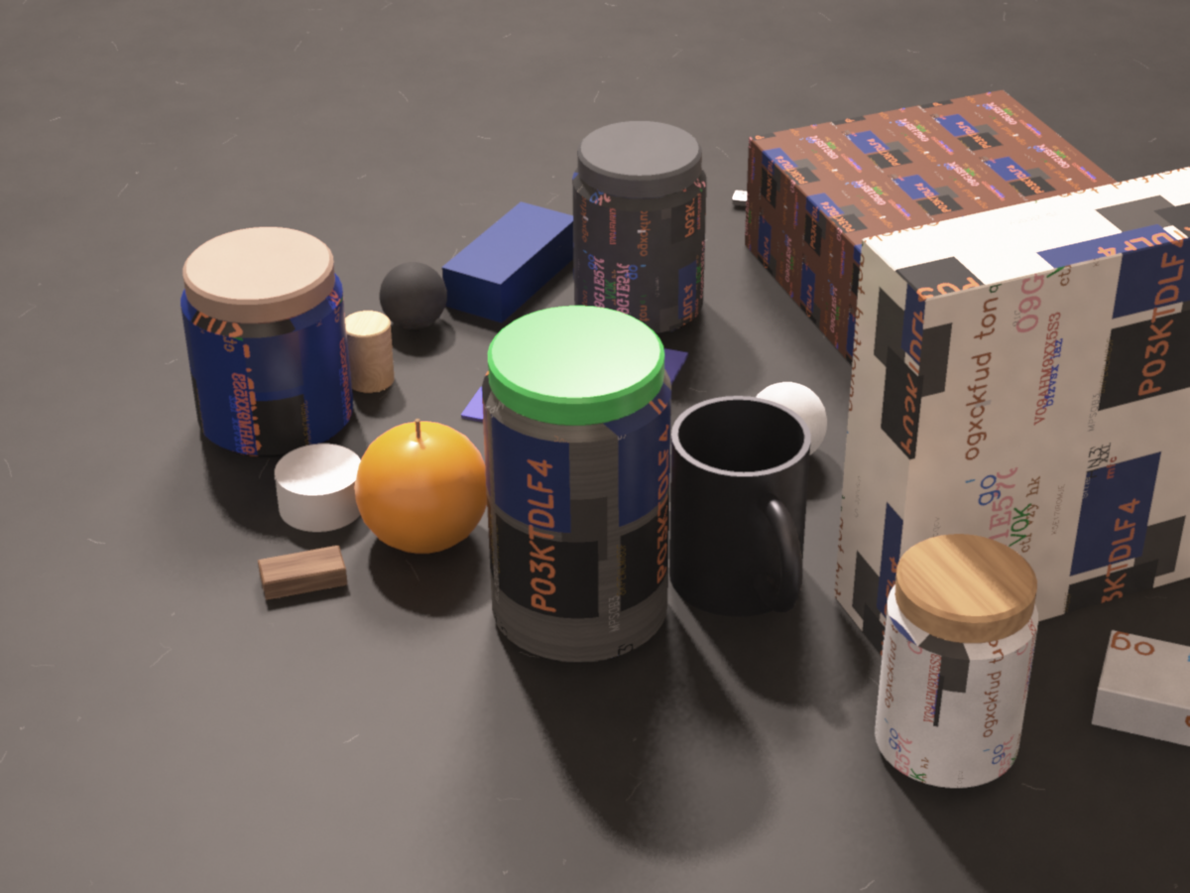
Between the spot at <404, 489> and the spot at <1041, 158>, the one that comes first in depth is the spot at <404, 489>.
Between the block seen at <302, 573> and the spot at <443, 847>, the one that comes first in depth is the spot at <443, 847>.
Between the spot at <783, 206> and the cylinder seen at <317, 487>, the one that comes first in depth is the cylinder seen at <317, 487>.
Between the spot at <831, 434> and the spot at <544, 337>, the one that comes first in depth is the spot at <544, 337>.
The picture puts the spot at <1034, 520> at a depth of 37.3 in.
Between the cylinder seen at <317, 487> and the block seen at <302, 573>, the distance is 2.2 in.
